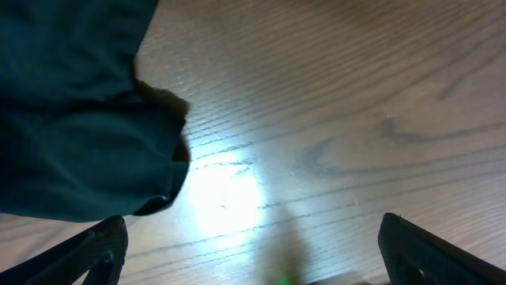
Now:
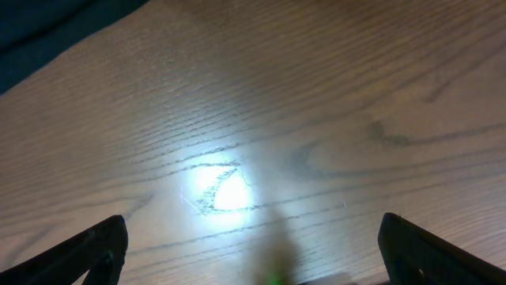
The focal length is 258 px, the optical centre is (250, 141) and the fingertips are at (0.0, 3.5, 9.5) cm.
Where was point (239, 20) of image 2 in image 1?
[253, 19]
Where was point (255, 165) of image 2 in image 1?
[267, 163]
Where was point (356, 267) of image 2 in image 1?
[367, 265]
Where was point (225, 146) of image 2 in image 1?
[238, 144]
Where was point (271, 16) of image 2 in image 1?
[285, 14]
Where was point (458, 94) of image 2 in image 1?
[470, 90]
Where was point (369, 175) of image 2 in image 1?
[381, 172]
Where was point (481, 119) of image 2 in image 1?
[493, 116]
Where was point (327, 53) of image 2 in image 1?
[341, 51]
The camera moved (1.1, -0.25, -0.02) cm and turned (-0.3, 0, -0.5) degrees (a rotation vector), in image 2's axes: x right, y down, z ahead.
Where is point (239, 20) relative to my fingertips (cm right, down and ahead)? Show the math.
In image 1: (253, 19)
Lens distortion: small
Corrected for the turn = (253, 19) rotated by (0.3, 0, 0.5) degrees = (254, 17)
Parallax in x = 254 − 239 = 15 px
Pixels from centre = 254 − 250 = 4 px
Depth = (focal length × move right − pixels from centre × move ahead) ÷ parallax = (258 × 1.1 − 4 × (-0.02)) ÷ 15 = (283.8 − (-0.08)) ÷ 15 = 283.88 ÷ 15 = 18.9 cm
Right of the camera = (x − centre x) × depth ÷ focal length = (239 − 250) × 18.9 ÷ 258 = -0.8 cm
Down from the camera = (y − centre y) × depth ÷ focal length = (20 − 141) × 18.9 ÷ 258 = -8.9 cm
Offset = (right, down, depth) − fingertips = (-0.8, -8.9, 18.9) − (0.0, 3.5, 9.5) = (-0.8, -12.4, 9.4) cm
If I closed now, would that point be between the fingertips? no
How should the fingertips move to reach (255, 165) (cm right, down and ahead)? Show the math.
In image 1: (267, 163)
Lens distortion: small
Corrected for the turn = (267, 163) rotated by (0.3, 0, 0.5) degrees = (267, 162)
Parallax in x = 267 − 255 = 12 px
Pixels from centre = 267 − 250 = 17 px
Depth = (focal length × move right − pixels from centre × move ahead) ÷ parallax = (258 × 1.1 − 17 × (-0.02)) ÷ 12 = (283.8 − (-0.34)) ÷ 12 = 284.14 ÷ 12 = 23.7 cm
Right of the camera = (x − centre x) × depth ÷ focal length = (255 − 250) × 23.7 ÷ 258 = 0.5 cm
Down from the camera = (y − centre y) × depth ÷ focal length = (165 − 141) × 23.7 ÷ 258 = 2.2 cm
Offset = (right, down, depth) − fingertips = (0.5, 2.2, 23.7) − (0.0, 3.5, 9.5) = (0.5, -1.3, 14.2) cm
If I closed now, would that point be between the fingertips? no
